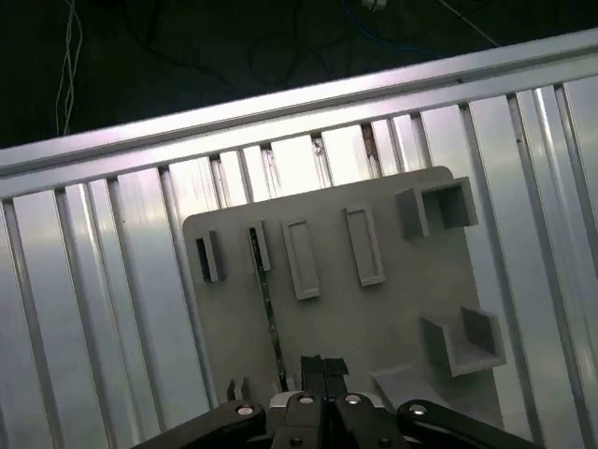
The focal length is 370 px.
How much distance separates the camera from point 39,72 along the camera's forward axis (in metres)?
1.107

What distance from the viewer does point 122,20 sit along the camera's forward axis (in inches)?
43.85

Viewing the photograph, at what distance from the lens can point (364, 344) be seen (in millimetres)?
276

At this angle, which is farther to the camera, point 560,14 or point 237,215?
point 560,14

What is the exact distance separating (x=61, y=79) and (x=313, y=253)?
3.937 feet

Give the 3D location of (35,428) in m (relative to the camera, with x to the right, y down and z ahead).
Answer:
(-0.196, 0.149, 0.274)

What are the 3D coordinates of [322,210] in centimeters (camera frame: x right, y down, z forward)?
(1.9, -1.4, 27.7)

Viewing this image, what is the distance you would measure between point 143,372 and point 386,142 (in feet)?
0.837

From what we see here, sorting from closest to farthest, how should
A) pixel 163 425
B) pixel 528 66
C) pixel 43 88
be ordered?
1. pixel 163 425
2. pixel 528 66
3. pixel 43 88

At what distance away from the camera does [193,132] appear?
11.35 inches

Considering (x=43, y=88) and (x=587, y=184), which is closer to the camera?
(x=587, y=184)

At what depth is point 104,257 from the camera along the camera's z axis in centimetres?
27.9

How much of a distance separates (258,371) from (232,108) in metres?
0.199

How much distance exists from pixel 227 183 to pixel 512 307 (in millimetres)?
242

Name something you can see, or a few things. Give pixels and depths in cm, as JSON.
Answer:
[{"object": "grey holder tray", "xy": [392, 317], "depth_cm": 27.7}]

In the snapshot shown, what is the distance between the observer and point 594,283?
290 mm

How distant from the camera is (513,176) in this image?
289 millimetres

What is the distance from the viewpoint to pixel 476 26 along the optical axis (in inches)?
45.25
